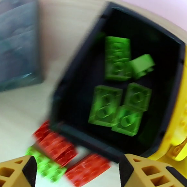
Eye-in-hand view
Q1. Give the horizontal offset in the image from the fingertips to the yellow bin at (183, 91).
A1. 11.7 centimetres to the right

Q2. How far does the black bin at (123, 32) lie from the point of view of this shot?
A2. About 17.4 centimetres

Q3. Looking at the image, how far left or right of the fingertips is the black bin at (123, 32)?
A3. 6.8 centimetres to the right

Q4. Give the vertical distance between the gripper's pointing direction and the yellow bin at (183, 91) in the hand-mounted camera view.
A4. 3.8 centimetres up

Q5. Tell me how much farther the gripper must advance to line up with the yellow bin at (183, 91).
A5. About 4.5 centimetres

